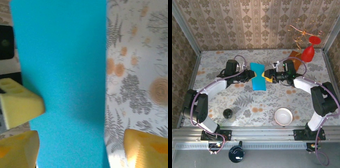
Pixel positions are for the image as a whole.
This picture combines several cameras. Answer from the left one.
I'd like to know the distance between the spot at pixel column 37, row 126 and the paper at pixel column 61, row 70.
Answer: 0.068 m
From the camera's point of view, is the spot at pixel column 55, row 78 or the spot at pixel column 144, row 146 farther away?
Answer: the spot at pixel column 55, row 78
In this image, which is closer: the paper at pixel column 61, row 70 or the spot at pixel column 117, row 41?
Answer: the paper at pixel column 61, row 70
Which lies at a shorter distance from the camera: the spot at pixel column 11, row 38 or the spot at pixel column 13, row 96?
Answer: the spot at pixel column 13, row 96
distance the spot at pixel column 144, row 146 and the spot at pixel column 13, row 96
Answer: 0.103 m
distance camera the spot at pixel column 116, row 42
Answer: 0.311 m
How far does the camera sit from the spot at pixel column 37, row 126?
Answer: 0.132 m
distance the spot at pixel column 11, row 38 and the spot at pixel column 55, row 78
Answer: 0.103 m
